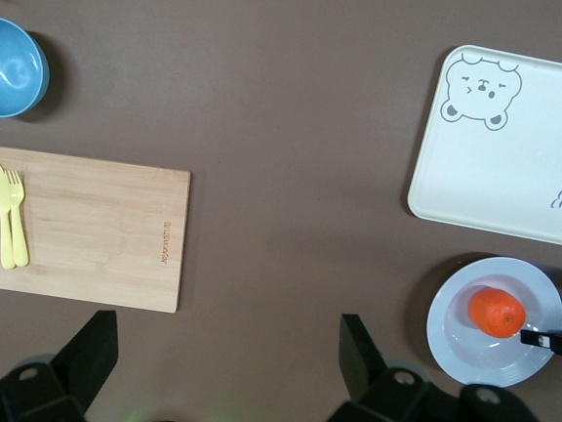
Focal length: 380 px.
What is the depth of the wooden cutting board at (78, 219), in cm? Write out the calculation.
Actual size ~ 23.6 cm
Edge pixels: (69, 297), (87, 158)
Apparent size = sqrt((87 - 69)**2 + (297 - 158)**2) = 140 px
Depth = focal length * actual size / apparent size = 380 * 23.6 / 140 = 64.1 cm
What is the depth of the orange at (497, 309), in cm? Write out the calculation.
Actual size ~ 7.2 cm
Edge pixels: (486, 333), (506, 292)
Apparent size = sqrt((506 - 486)**2 + (333 - 292)**2) = 46 px
Depth = focal length * actual size / apparent size = 380 * 7.2 / 46 = 59.5 cm
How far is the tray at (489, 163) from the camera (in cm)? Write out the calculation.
Actual size ~ 26.7 cm
Edge pixels: (483, 229), (516, 55)
Apparent size = sqrt((516 - 483)**2 + (229 - 55)**2) = 177 px
Depth = focal length * actual size / apparent size = 380 * 26.7 / 177 = 57.3 cm
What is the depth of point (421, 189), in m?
0.594
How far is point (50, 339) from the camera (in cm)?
65.4
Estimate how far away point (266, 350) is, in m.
0.652
